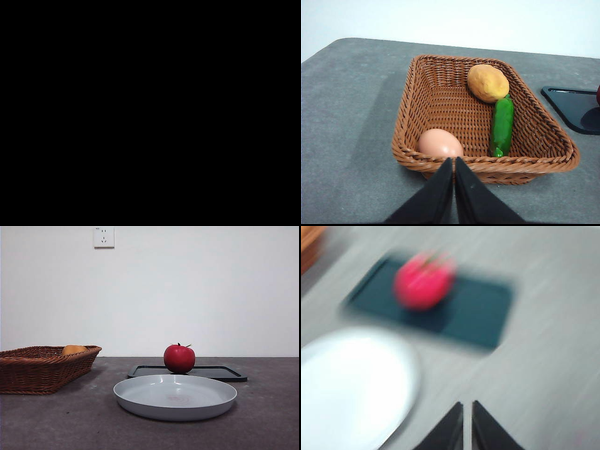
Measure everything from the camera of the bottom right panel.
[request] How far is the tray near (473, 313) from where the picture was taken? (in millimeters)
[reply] 471
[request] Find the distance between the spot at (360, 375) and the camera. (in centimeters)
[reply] 39.5
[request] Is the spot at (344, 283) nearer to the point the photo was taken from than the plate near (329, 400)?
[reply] no
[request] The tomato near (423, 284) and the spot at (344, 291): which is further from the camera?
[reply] spot at (344, 291)
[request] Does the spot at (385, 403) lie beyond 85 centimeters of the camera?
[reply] no
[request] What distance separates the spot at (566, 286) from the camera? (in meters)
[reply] 0.521
